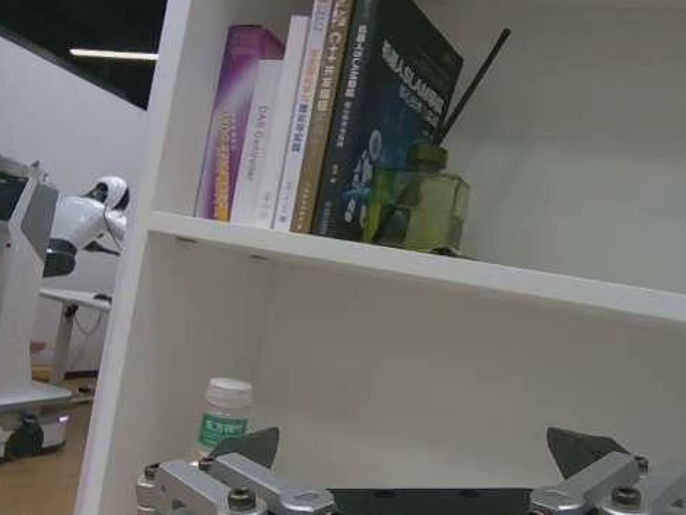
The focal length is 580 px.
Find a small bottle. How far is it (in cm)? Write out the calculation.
Location: (225, 419)
Edges: (203, 416), (245, 427)
Span in the image = √((245 - 203)² + (427 - 416)²) = 43 px
Actual span ≈ 3.9 cm
Distance from the camera = focal length × actual span / span in the image = 580 × 3.9 / 43 = 52.6 cm
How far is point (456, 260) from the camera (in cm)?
43.0
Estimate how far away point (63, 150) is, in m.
3.893
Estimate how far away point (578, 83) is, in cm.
63.9
